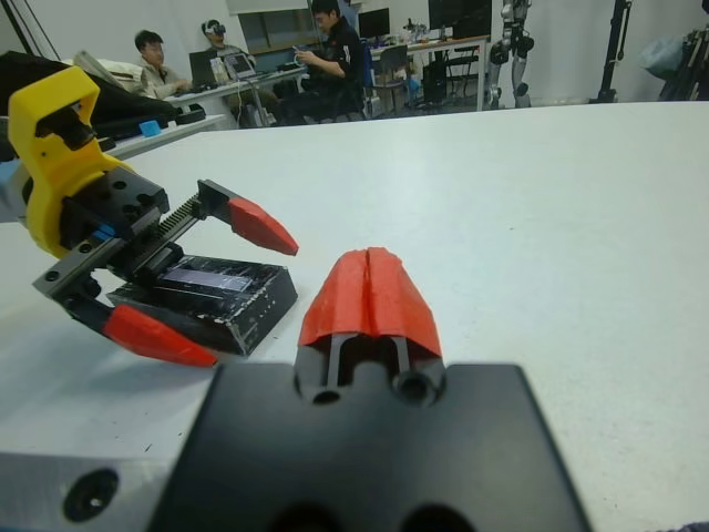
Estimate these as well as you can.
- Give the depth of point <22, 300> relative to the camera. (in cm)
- Approximately 28.3 cm.
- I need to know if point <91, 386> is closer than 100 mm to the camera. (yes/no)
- No.
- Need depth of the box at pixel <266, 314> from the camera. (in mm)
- Approximately 201 mm.
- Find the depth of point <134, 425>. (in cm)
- Approximately 15.9 cm.
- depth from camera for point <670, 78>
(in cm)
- Approximately 208.7 cm.
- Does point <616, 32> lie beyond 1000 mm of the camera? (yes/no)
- Yes.
